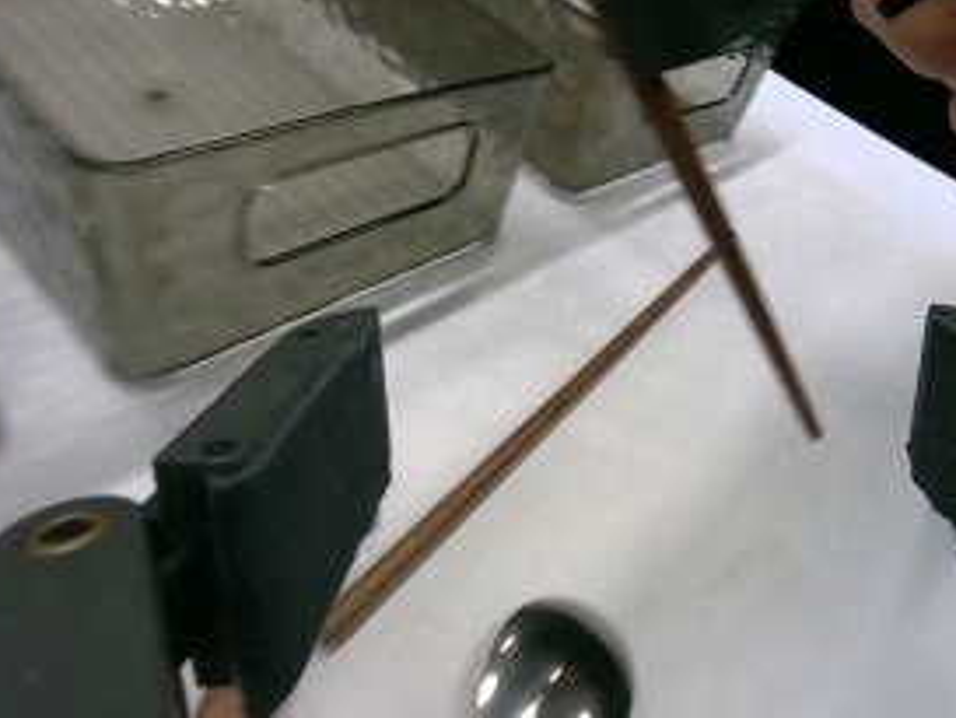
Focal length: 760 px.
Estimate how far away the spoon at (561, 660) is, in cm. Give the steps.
True span ≈ 3.3 cm
Endpoints: (488, 660), (618, 660)
Span in the image = 618 - 488 = 130 px
Distance = focal length × true span / span in the image = 760 × 3.3 / 130 = 19.3 cm
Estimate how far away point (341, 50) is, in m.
0.338
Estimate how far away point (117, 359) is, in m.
0.204
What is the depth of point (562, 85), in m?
0.317
